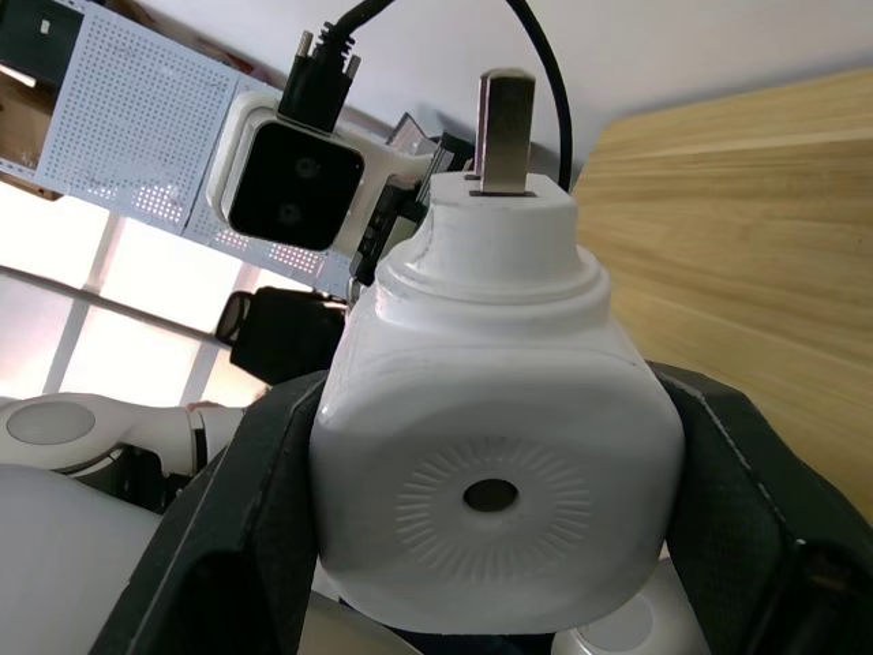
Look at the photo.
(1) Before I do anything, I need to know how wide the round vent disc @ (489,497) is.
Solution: 0.030m
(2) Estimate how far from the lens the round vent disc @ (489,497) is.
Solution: 0.081m
